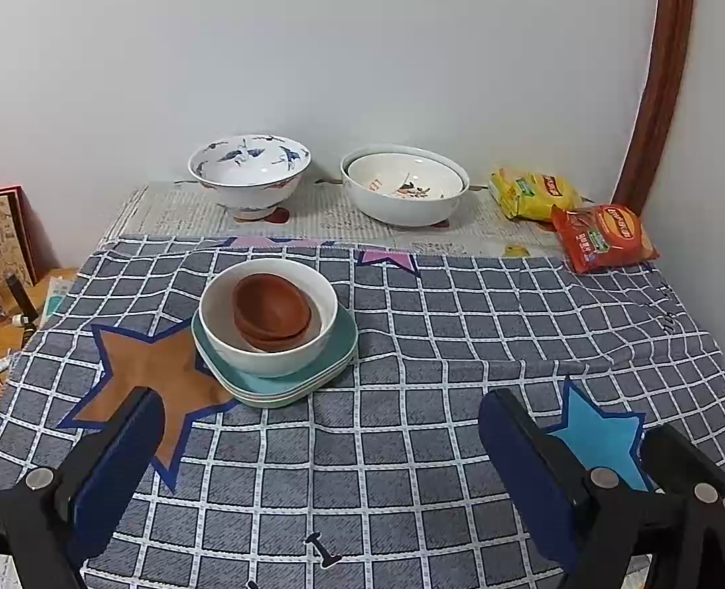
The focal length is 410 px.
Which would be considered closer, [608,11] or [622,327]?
[622,327]

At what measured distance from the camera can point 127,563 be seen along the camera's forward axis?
224 millimetres

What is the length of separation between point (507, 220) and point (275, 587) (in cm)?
61.2

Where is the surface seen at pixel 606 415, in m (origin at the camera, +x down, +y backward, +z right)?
(0.129, -0.371, 0.262)

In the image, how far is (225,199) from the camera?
52.5cm

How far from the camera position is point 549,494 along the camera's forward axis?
76mm

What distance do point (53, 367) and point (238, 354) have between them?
0.680ft

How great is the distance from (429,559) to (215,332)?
258 mm

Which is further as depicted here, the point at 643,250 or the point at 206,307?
the point at 643,250

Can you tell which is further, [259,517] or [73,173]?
[73,173]

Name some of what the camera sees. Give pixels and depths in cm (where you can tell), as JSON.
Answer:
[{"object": "plain white bowl", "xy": [269, 349]}, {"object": "brown star", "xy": [148, 369], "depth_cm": 35.1}, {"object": "yellow snack packet", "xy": [530, 195], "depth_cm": 62.7}, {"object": "grey-and-white checked tablecloth", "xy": [396, 483], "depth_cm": 31.2}, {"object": "red snack packet", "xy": [604, 238], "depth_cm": 54.8}]

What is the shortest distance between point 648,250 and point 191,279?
2.251 ft

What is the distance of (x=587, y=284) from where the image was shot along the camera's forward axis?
538mm

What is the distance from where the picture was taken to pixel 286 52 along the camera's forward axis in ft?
1.817

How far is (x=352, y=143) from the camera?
0.667 m

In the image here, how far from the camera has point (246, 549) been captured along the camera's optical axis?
25.5 cm

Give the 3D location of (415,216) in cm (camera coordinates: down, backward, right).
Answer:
(-10.5, -55.5, 7.4)

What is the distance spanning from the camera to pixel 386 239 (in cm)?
56.0
